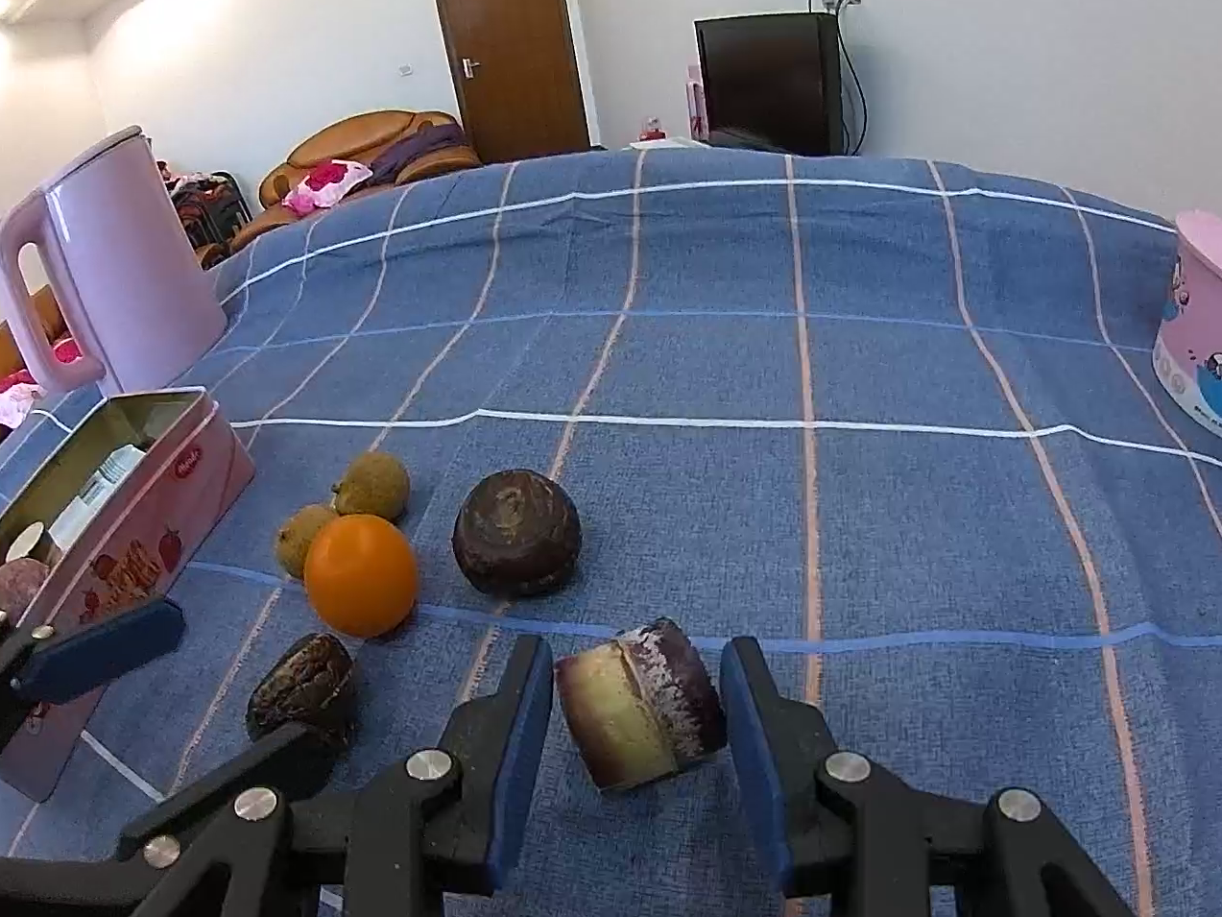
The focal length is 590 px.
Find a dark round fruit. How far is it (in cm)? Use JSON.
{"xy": [515, 530], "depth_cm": 16.3}
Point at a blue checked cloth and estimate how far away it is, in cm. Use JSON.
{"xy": [851, 414], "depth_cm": 21.0}
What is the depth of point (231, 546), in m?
0.20
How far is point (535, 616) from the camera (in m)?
0.16
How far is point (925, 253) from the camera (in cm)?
26.5
